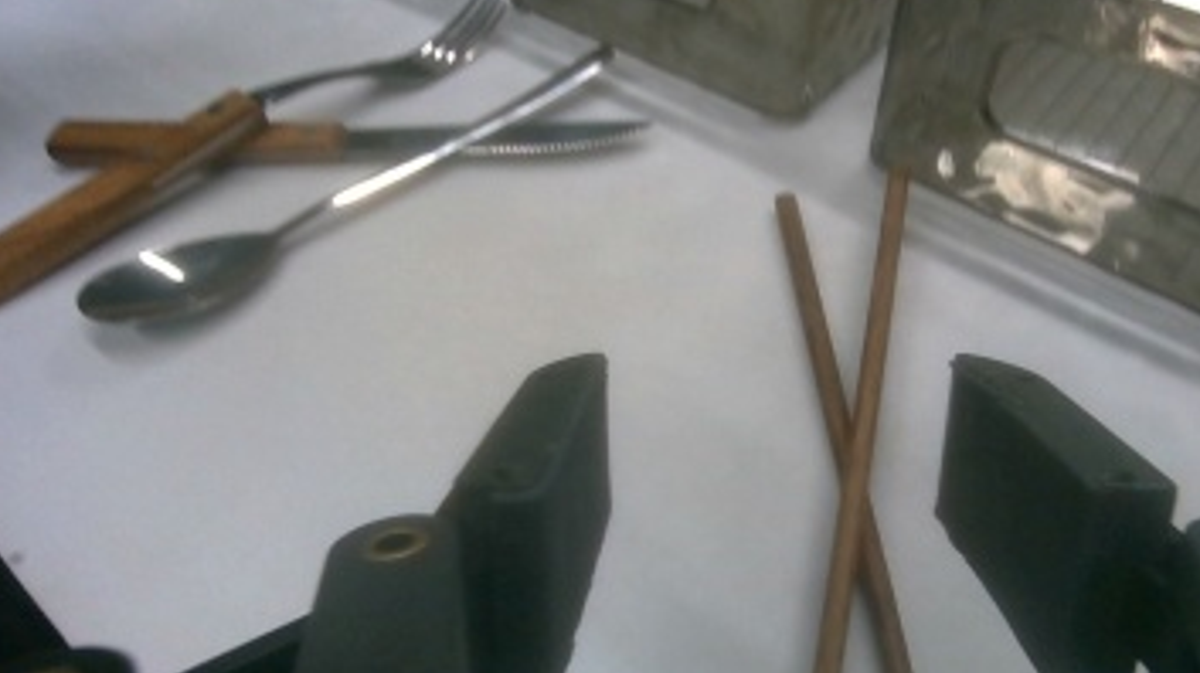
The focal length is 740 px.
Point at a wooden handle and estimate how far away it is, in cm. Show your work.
Location: (103, 205)
Edge pixels: (105, 171), (133, 218)
Size in the image = √((133 − 105)² + (218 − 171)²) = 55 px
Actual size ≈ 1.6 cm
Depth = focal length × actual size ÷ size in the image = 740 × 1.6 ÷ 55 = 21.5 cm
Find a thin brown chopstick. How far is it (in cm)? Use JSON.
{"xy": [871, 572], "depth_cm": 16.3}
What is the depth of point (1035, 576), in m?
0.078
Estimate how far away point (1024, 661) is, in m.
0.153
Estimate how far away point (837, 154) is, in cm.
25.5
